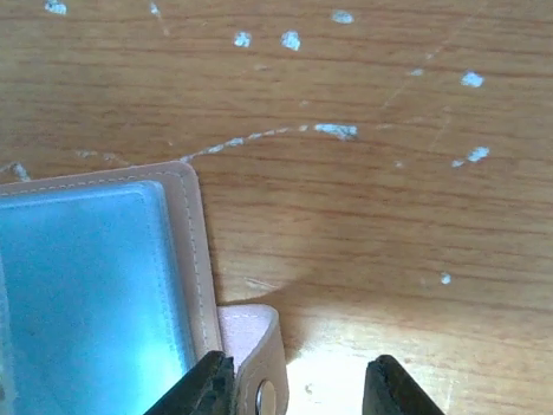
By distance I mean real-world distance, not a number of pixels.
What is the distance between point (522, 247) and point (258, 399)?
0.074 metres

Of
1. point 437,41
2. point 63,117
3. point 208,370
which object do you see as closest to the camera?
point 208,370

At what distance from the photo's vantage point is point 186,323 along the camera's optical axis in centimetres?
11.6

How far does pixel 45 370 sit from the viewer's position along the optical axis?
0.361ft

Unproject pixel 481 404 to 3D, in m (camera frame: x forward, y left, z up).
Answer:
(0.120, -0.055, -0.053)

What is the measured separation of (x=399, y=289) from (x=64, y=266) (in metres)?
0.084

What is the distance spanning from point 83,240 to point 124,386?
0.036m

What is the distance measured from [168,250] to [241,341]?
0.106 feet

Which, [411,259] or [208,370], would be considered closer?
[208,370]

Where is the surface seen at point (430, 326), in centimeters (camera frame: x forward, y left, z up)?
(12.0, -4.1, -3.2)

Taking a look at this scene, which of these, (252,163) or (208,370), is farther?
(252,163)

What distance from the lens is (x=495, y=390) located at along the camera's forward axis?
0.391ft

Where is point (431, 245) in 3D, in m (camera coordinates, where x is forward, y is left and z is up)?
(0.117, -0.040, -0.010)

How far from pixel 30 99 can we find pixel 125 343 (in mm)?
73

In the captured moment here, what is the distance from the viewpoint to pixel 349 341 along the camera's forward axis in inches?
4.90

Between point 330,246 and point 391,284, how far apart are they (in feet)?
0.062

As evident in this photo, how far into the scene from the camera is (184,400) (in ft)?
0.230

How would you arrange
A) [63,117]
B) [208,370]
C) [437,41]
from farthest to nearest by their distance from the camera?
[63,117] > [437,41] > [208,370]

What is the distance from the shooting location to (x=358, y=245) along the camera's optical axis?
12.0 centimetres

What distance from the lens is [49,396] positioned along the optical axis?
0.361ft

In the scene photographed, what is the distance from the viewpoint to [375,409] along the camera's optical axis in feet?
0.276

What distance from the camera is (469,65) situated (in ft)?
0.358
